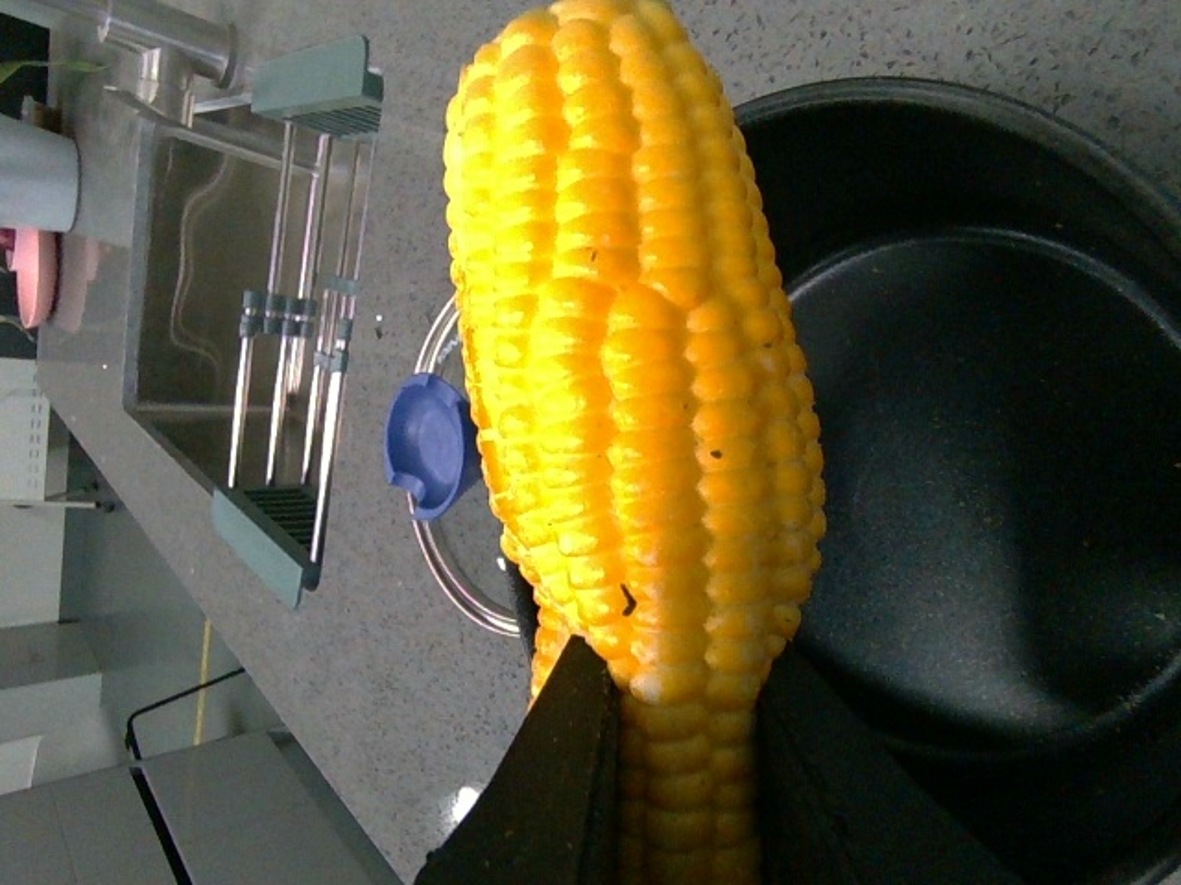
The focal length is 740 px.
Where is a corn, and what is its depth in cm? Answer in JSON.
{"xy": [633, 360], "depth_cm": 7.9}
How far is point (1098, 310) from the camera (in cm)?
17.4
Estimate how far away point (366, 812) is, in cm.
45.6
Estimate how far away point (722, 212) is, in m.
0.083
